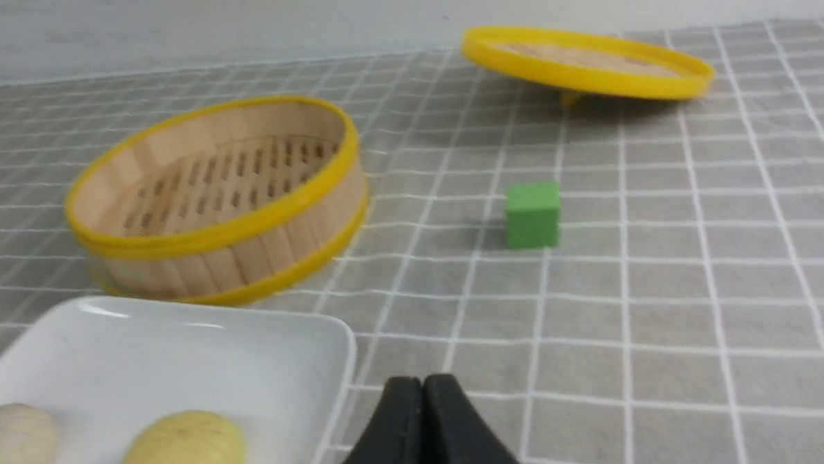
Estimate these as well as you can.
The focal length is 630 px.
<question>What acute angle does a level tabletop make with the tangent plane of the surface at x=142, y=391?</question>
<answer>1 deg</answer>
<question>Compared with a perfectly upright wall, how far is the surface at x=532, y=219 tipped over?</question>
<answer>1 deg</answer>
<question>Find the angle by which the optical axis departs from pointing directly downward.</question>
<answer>56 deg</answer>
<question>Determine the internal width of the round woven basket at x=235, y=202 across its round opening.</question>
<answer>21.6 cm</answer>
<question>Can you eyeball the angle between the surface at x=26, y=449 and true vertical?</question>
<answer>22 deg</answer>
